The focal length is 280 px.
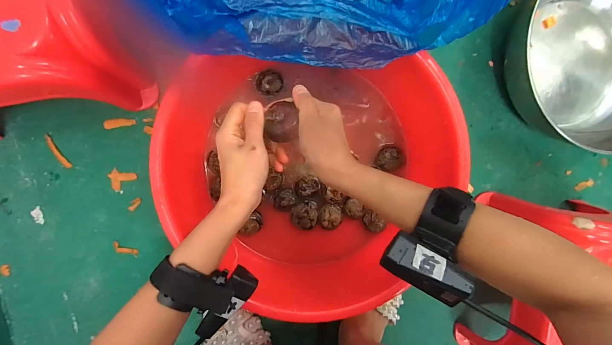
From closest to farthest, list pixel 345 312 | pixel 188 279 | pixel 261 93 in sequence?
pixel 188 279
pixel 345 312
pixel 261 93

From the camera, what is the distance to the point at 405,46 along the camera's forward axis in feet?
1.120

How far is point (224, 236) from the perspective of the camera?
265mm

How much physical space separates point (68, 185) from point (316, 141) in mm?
428

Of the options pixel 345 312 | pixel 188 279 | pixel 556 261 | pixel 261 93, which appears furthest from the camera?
pixel 261 93

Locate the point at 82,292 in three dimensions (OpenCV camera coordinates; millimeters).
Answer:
(-373, 200, 470)

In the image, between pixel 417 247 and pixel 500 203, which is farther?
pixel 500 203

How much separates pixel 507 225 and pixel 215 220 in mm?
248

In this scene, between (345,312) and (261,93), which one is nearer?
(345,312)

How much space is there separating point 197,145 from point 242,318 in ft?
0.913

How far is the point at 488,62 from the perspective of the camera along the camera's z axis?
19.40 inches

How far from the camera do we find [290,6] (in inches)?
12.24

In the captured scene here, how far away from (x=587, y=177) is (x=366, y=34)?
506 mm

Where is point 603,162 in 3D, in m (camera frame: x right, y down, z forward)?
(0.547, -0.019, 0.517)

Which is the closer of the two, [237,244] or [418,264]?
[418,264]

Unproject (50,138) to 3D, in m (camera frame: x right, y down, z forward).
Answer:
(-0.396, -0.053, 0.436)

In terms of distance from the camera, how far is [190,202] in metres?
0.361

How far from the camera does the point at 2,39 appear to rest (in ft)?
0.962

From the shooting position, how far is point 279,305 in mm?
432

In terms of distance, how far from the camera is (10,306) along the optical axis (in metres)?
0.457

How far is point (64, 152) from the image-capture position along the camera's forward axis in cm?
44.2

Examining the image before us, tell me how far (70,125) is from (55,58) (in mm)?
157

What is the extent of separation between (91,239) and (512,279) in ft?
1.858
